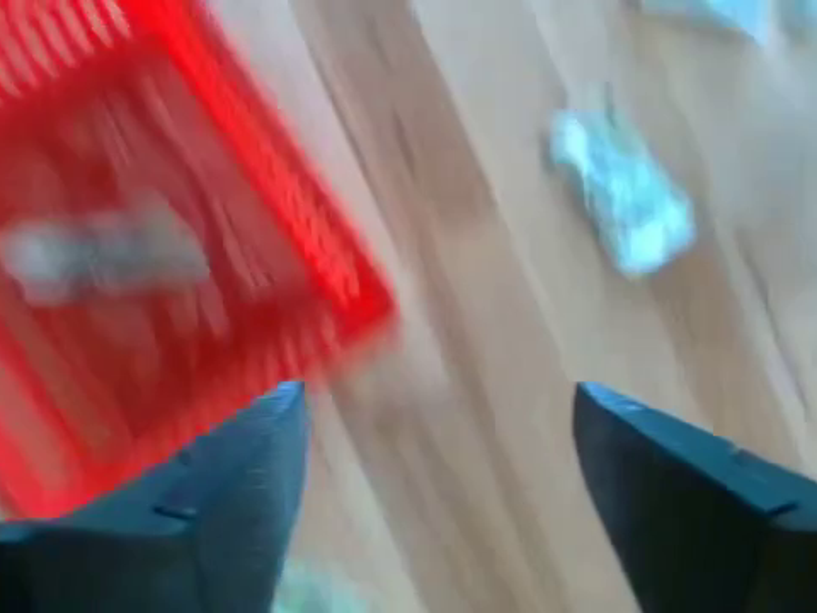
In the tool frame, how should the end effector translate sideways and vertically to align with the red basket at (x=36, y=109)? left by 13.6 cm, up by 5.4 cm
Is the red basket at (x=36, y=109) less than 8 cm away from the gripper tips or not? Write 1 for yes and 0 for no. 0
